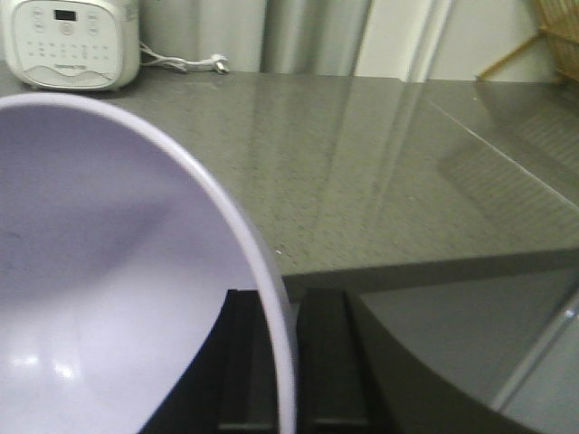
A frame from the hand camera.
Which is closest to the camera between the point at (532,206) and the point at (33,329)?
The point at (33,329)

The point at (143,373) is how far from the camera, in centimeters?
15.3 centimetres

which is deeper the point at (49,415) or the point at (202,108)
The point at (202,108)

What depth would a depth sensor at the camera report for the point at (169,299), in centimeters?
15.3 centimetres

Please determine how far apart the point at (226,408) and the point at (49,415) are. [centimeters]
11.0 centimetres

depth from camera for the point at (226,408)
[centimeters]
7.2 centimetres

